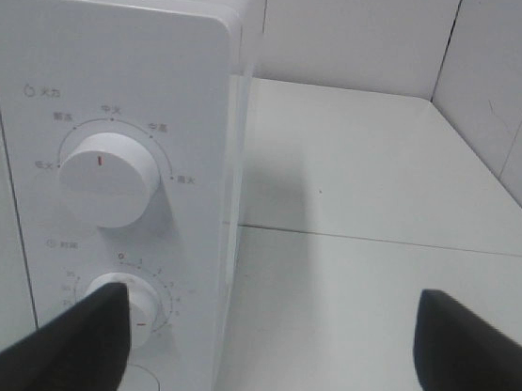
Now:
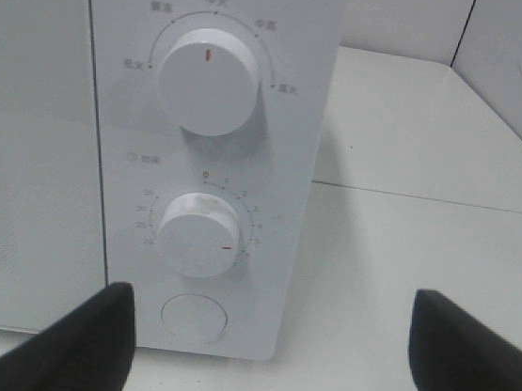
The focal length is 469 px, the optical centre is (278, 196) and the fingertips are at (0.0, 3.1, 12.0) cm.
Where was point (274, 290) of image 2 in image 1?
[200, 357]
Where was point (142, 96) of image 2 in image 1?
[54, 191]
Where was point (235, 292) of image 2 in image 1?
[164, 360]
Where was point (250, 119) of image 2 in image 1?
[145, 214]
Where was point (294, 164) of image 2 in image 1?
[202, 242]
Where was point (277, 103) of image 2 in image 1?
[178, 192]
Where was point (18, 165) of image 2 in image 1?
out of view
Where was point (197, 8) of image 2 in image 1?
[95, 116]
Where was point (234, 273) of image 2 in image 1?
[159, 342]
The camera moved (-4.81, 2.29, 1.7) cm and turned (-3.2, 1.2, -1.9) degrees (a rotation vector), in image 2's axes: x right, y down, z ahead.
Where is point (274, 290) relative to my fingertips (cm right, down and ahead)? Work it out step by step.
In image 1: (200, 357)
Lens distortion: small
With the camera's turn undone = (200, 357) rotated by (3.2, -1.2, 1.9) degrees = (186, 326)
Shift in x = 186 − 274 = -88 px
Pixels from centre = 186 − 278 = -92 px
Depth = (focal length × move right − pixels from centre × move ahead) / shift = (469 × (-4.81) − (-92) × 1.7) / (-88) = (-2255.89 − (-156.4)) / (-88) = -2099.49 / (-88) = 23.9 cm
Right of the camera = (x − centre x) × depth / focal length = (274 − 278) × 23.9 / 469 = -0.2 cm
Down from the camera = (y − centre y) × depth / focal length = (290 − 196) × 23.9 / 469 = 4.8 cm
From the fingertips = (right, down, depth) − fingertips = (-0.2, 4.8, 23.9) − (0.0, 3.1, 12.0) = (-0.2, 1.7, 11.9) cm
Between the fingers? no
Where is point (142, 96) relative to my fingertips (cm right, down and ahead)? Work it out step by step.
In image 1: (54, 191)
Lens distortion: small
With the camera's turn undone = (54, 191) rotated by (3.2, -1.2, 1.9) degrees = (42, 157)
Shift in x = 42 − 142 = -100 px
Pixels from centre = 42 − 278 = -236 px
Depth = (focal length × move right − pixels from centre × move ahead) / shift = (469 × (-4.81) − (-236) × 1.7) / (-100) = (-2255.89 − (-401.2)) / (-100) = -1854.69 / (-100) = 18.5 cm
Right of the camera = (x − centre x) × depth / focal length = (142 − 278) × 18.5 / 469 = -5.4 cm
Down from the camera = (y − centre y) × depth / focal length = (96 − 196) × 18.5 / 469 = -3.9 cm
From the fingertips = (right, down, depth) − fingertips = (-5.4, -3.9, 18.5) − (0.0, 3.1, 12.0) = (-5.4, -7.0, 6.5) cm
Between the fingers? no
